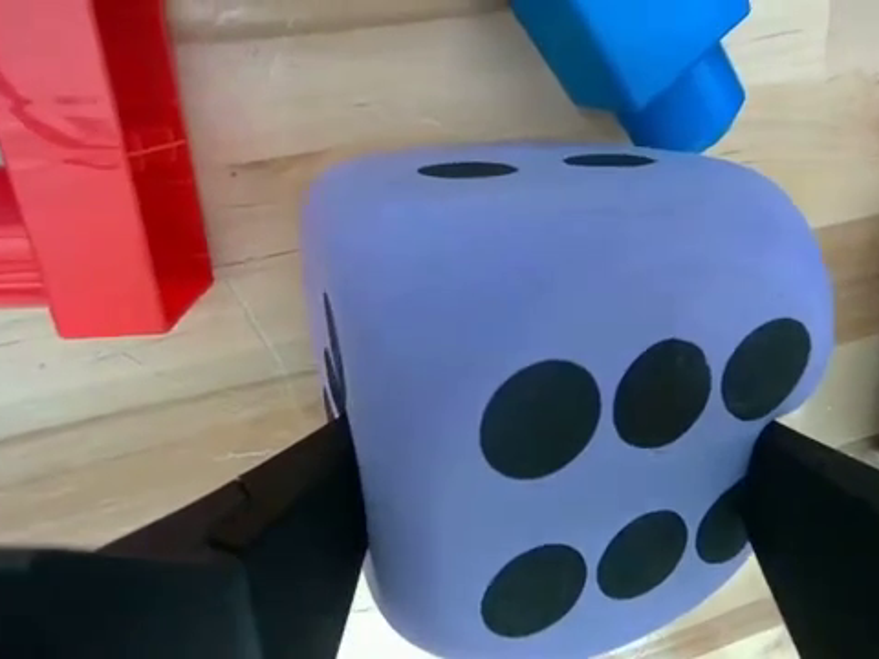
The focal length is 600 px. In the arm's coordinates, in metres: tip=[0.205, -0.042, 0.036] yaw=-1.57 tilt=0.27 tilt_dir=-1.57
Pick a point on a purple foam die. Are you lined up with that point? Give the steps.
Purple foam die: pixel (575, 367)
Spot straight below the gripper: (558, 432)
Offset right in the image ≈ -0.009 m (measured parallel to the ground, though from here the point appears right of the landing spot)
Offset up in the image ≈ 0.026 m
Image right, in the arm's axes = (cos(yaw), sin(yaw)) = (cos(-1.57), sin(-1.57)) = (0.001, -1.000)
Image up, in the arm's axes = (-sin(yaw), cos(yaw)) = (1.000, 0.001)
Move = offset right × image right + offset up × image up = -0.009 × (0.001, -1.000) + 0.026 × (1.000, 0.001) = (0.026, 0.009) m
New position = tip + move = (0.205, -0.042) + (0.026, 0.009) = (0.231, -0.033) m
Distance to move = √(0.026² + 0.009²) = 0.028 m
Lined up (within 0.02 m)? 0.028 ≥ 0.02, so no
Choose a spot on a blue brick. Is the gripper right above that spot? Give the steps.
Blue brick: pixel (636, 66)
Spot straight below the gripper: (558, 432)
Offset right in the image ≈ 0.020 m
Offset up in the image ≈ 0.063 m
Image right, in the arm's axes = (cos(yaw), sin(yaw)) = (cos(-1.57), sin(-1.57)) = (0.001, -1.000)
Image up, in the arm's axes = (-sin(yaw), cos(yaw)) = (1.000, 0.001)
Move = offset right × image right + offset up × image up = 0.020 × (0.001, -1.000) + 0.063 × (1.000, 0.001) = (0.063, -0.020) m
New position = tip + move = (0.205, -0.042) + (0.063, -0.020) = (0.268, -0.062) m
Distance to move = √(0.063² + (-0.020)²) = 0.066 m
Lined up (within 0.02 m)? 0.066 ≥ 0.02, so no
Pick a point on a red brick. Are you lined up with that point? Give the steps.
Red brick: pixel (72, 165)
Spot straight below the gripper: (558, 432)
Offset right in the image ≈ -0.074 m
Offset up in the image ≈ 0.047 m
Image right, in the arm's axes = (cos(yaw), sin(yaw)) = (cos(-1.57), sin(-1.57)) = (0.001, -1.000)
Image up, in the arm's axes = (-sin(yaw), cos(yaw)) = (1.000, 0.001)
Move = offset right × image right + offset up × image up = -0.074 × (0.001, -1.000) + 0.047 × (1.000, 0.001) = (0.047, 0.074) m
New position = tip + move = (0.205, -0.042) + (0.047, 0.074) = (0.252, 0.032) m
Distance to move = √(0.047² + 0.074²) = 0.088 m
Lined up (within 0.02 m)? 0.088 ≥ 0.02, so no
